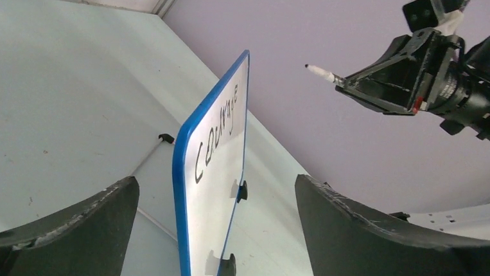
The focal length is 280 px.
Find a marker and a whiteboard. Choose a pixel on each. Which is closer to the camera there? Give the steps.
Marker: at (332, 78), depth ~ 32.0 cm
Whiteboard: at (210, 139), depth ~ 20.0 cm
Compare the depths: 20.0 < 32.0
Answer: whiteboard
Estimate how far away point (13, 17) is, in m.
0.370
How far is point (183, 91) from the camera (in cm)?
58.6
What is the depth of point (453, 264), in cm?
5.0
